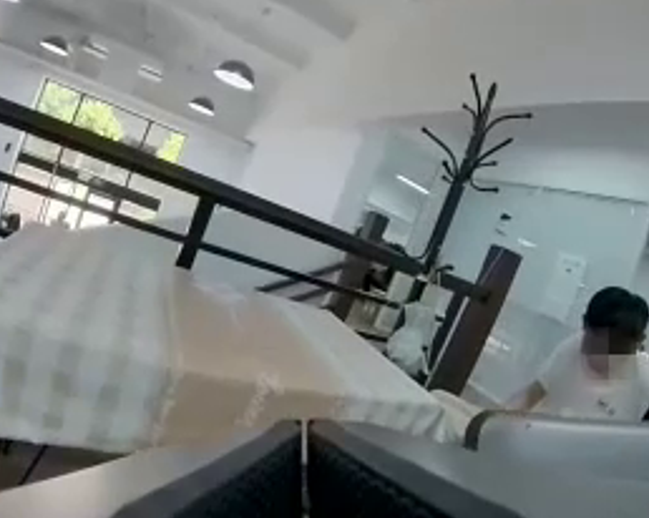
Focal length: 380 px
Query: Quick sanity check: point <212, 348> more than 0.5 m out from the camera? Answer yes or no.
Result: yes
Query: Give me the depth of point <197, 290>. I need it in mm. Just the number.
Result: 916
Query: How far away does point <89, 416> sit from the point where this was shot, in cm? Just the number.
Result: 48.4
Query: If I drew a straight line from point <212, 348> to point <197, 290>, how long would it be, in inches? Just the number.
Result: 12.1
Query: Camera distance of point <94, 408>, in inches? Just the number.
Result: 19.1
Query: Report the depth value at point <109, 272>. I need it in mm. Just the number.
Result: 761
